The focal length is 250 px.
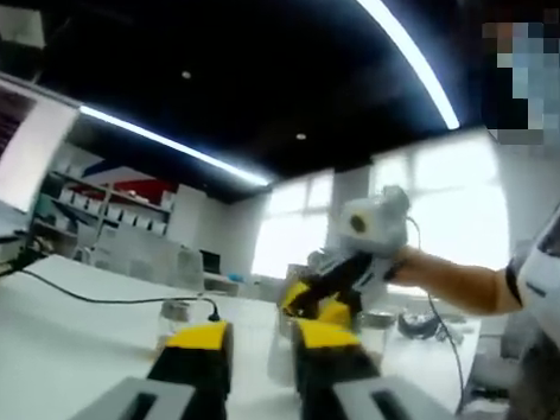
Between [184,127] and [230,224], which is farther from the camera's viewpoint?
[230,224]

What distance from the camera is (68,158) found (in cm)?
366.6

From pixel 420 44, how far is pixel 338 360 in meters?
2.51

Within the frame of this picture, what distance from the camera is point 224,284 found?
316.0 cm

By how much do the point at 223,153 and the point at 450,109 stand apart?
3.68 m

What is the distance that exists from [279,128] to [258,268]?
2528mm

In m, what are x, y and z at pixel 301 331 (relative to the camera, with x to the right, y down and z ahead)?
(0.010, 0.052, 0.096)

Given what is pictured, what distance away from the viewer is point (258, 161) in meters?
4.45

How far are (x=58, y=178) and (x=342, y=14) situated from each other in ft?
13.55

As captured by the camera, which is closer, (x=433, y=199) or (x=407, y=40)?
(x=407, y=40)

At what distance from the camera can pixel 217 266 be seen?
3.59 metres

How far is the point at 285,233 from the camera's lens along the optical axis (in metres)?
4.26

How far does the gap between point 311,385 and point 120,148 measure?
586.0 cm

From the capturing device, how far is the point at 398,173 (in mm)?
2862

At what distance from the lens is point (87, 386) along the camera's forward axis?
0.447ft

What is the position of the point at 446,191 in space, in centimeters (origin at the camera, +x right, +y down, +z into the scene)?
(183.2, -20.5, 226.5)

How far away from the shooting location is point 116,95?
288.9 cm

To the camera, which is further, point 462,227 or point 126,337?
point 462,227

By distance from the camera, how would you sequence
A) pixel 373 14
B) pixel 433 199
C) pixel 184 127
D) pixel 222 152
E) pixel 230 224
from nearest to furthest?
pixel 373 14
pixel 433 199
pixel 184 127
pixel 222 152
pixel 230 224

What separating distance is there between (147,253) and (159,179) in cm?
418.3

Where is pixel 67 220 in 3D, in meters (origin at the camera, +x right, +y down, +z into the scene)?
(-4.249, 0.188, 3.605)

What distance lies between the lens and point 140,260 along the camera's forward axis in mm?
1356

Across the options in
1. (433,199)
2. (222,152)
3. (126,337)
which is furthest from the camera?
(222,152)
